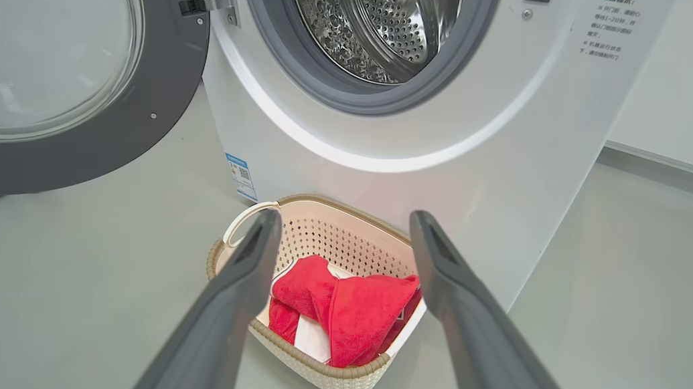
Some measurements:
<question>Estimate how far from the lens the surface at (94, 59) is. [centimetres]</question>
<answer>Depth: 34.7 cm.</answer>
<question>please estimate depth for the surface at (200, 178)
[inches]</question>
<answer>Close to 30.8 in.</answer>
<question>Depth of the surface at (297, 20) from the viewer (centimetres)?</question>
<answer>Roughly 45.5 cm.</answer>
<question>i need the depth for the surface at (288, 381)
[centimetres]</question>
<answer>Roughly 43.4 cm from the viewpoint.</answer>
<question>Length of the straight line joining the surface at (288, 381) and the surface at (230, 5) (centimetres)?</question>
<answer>It's about 50.7 cm.</answer>
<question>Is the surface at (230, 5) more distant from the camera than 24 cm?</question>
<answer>yes</answer>
